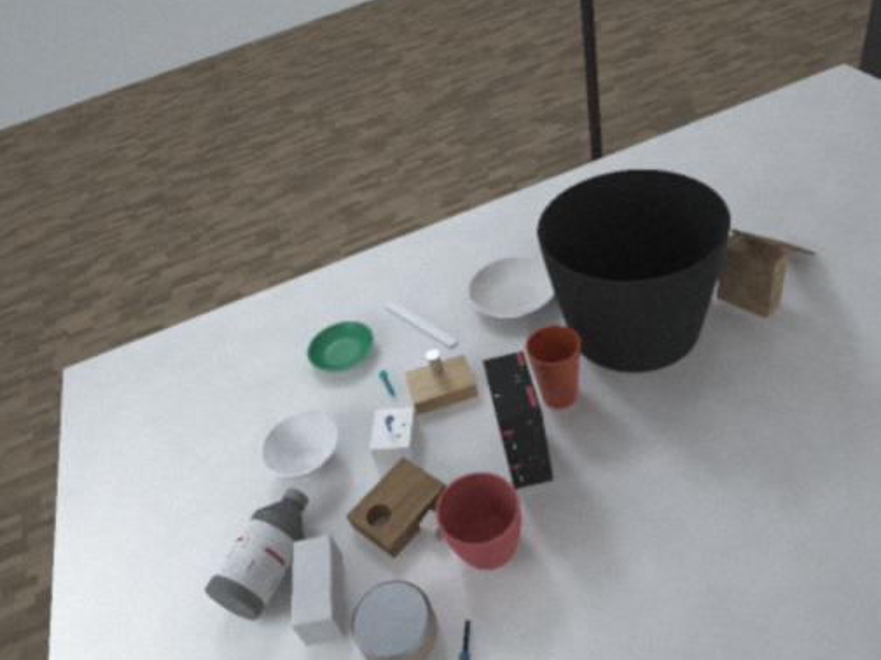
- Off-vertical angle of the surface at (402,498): 90 deg
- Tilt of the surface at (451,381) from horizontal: 2 deg
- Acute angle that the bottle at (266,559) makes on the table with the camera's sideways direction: 66 deg
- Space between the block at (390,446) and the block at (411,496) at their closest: 8mm
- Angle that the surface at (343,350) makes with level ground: 0 deg
